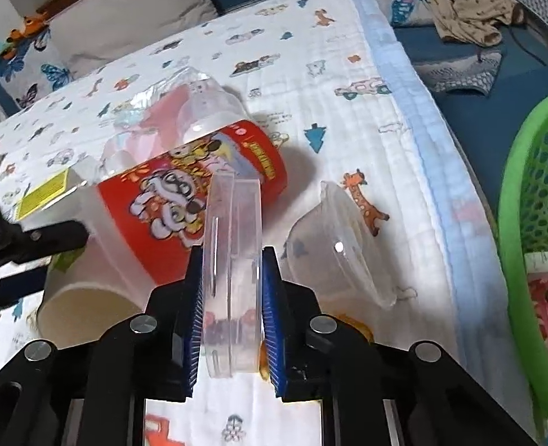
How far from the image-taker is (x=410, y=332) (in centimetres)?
16.6

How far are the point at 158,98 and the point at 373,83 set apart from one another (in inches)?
7.79

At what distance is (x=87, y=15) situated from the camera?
3.026ft

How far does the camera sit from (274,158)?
0.204 m

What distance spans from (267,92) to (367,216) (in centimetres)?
17.3

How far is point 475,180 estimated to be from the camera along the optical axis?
0.200 meters

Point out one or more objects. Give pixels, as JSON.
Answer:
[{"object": "clear lid", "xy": [235, 251]}]

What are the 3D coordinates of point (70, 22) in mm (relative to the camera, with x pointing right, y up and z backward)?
(-725, 704, -939)

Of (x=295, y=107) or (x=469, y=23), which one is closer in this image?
(x=295, y=107)

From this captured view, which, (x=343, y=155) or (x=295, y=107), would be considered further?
(x=295, y=107)

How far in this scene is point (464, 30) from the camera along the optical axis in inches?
27.72

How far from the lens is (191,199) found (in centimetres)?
18.2

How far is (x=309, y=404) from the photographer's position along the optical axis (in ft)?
0.528

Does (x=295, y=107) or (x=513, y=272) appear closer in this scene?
(x=513, y=272)

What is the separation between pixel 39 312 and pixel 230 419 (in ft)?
0.381

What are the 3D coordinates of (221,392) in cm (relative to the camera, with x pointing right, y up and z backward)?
(-2.6, -9.5, -17.7)

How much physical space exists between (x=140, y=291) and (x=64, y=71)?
4.341ft

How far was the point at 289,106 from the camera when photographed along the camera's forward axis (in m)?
0.294
